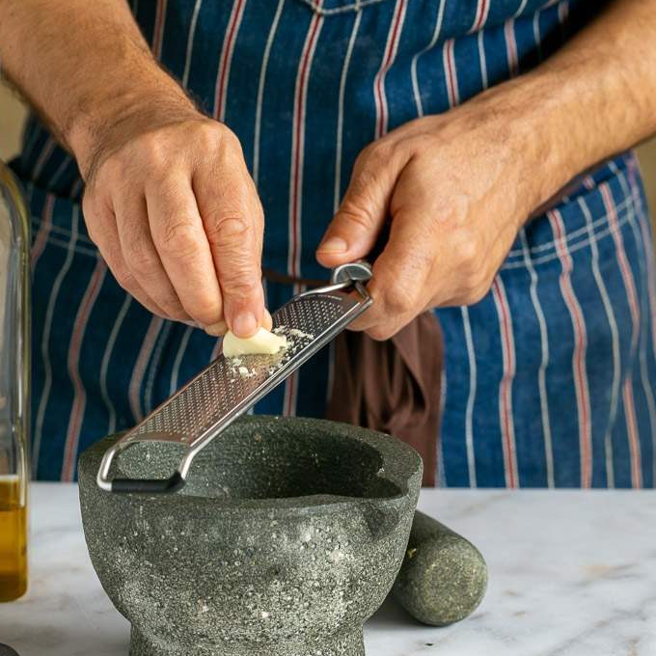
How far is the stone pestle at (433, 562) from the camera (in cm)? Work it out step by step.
Edge pixels: (452, 529), (423, 625)
Actual size ≈ 4.7 cm
Apparent size = √((452 − 423)² + (625 − 529)²) = 100 px
Focal length ≈ 2840 px
Depth = focal length × actual size ÷ apparent size = 2840 × 4.7 ÷ 100 = 133.5 cm
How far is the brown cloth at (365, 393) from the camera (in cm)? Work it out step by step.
Edge pixels: (268, 272), (434, 486)
Actual size ≈ 14.9 cm
Apparent size = √((434 − 268)² + (486 − 272)²) = 271 px
Depth = focal length × actual size ÷ apparent size = 2840 × 14.9 ÷ 271 = 156.1 cm
